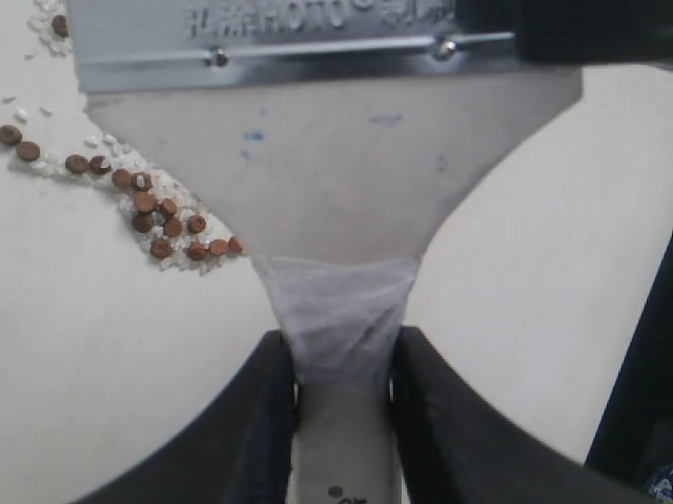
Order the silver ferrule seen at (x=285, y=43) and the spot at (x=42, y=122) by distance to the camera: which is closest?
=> the silver ferrule seen at (x=285, y=43)
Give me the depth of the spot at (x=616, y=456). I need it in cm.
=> about 32.5 cm
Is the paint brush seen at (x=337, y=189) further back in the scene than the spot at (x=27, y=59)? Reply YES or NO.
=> NO
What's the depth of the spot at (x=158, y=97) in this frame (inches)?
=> about 3.7 in
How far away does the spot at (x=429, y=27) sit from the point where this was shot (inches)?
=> about 3.4 in
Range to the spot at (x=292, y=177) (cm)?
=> about 9.7 cm
